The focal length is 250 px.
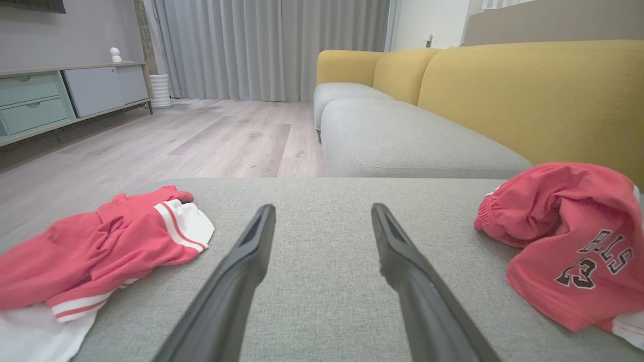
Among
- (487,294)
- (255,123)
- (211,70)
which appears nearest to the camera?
(487,294)

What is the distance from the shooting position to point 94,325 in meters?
0.192

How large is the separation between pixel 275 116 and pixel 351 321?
8.649 feet

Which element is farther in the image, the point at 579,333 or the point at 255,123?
the point at 255,123

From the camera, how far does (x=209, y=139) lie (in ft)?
6.130

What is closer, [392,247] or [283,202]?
[392,247]

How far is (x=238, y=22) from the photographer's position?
3.118m

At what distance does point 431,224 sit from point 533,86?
789 millimetres

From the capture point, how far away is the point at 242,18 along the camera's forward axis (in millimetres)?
3103

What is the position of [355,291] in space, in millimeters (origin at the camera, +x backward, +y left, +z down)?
(-228, -31, 93)

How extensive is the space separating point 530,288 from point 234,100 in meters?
3.790

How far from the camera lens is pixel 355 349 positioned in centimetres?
18.5

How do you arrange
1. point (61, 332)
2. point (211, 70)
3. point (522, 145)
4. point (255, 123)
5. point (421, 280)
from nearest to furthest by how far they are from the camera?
point (421, 280) → point (61, 332) → point (522, 145) → point (255, 123) → point (211, 70)

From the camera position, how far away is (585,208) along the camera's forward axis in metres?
0.193

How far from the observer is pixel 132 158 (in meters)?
1.488

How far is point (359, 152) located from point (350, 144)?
75mm

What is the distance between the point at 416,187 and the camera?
16.79 inches

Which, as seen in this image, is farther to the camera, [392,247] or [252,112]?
[252,112]

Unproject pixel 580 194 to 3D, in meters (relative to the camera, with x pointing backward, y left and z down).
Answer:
(-0.195, -0.215, 0.003)

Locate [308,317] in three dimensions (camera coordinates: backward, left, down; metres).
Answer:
(-0.206, 0.012, 0.107)

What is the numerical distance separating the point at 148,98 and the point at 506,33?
9.954 ft

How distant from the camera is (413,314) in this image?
0.244 feet

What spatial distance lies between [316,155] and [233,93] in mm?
2539
